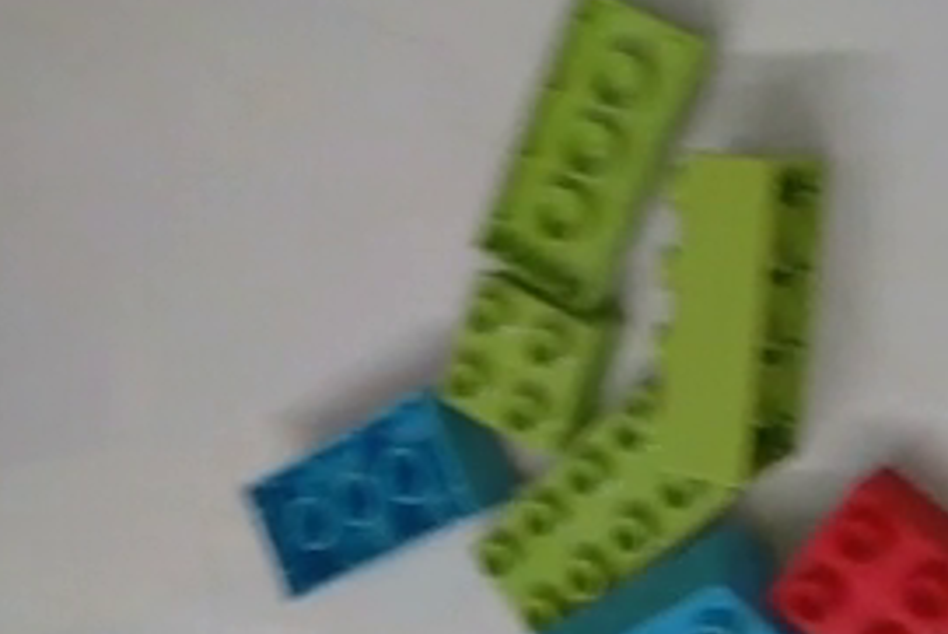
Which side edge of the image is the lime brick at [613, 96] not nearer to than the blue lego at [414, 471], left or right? Left
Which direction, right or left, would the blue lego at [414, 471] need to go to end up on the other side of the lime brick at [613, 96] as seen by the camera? Right
